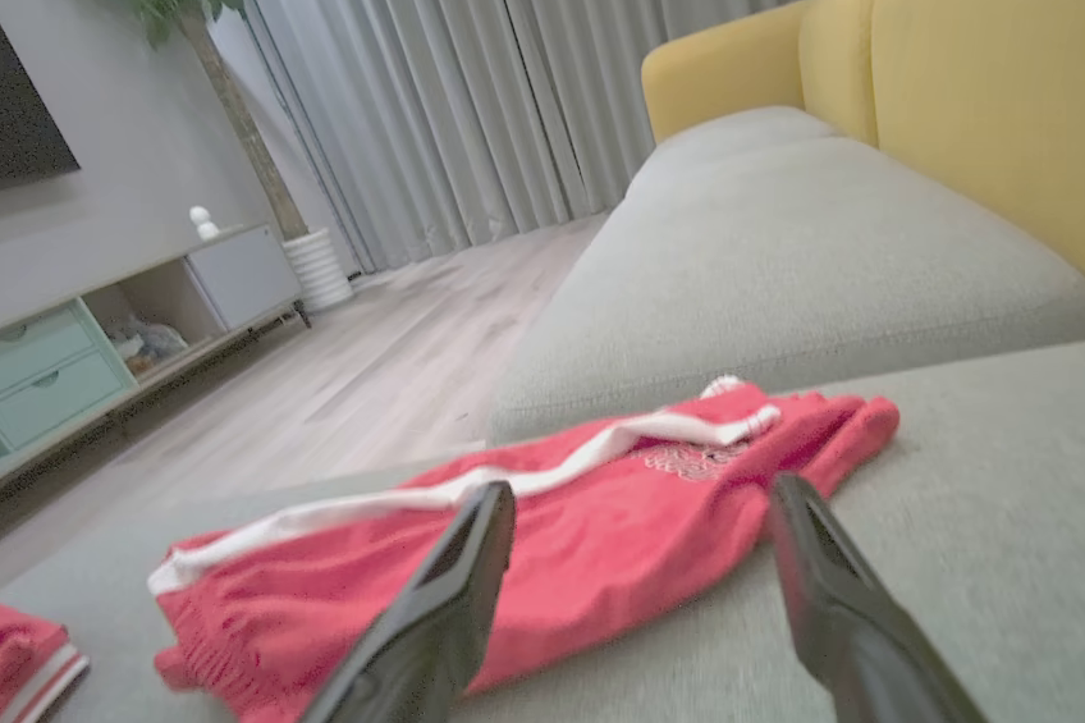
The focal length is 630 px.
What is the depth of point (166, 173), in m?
2.646
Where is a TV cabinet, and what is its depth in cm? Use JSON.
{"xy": [7, 373], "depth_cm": 172.4}
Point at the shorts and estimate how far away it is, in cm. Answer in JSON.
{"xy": [605, 525], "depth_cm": 25.4}
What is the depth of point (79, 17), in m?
2.328
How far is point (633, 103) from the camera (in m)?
3.248
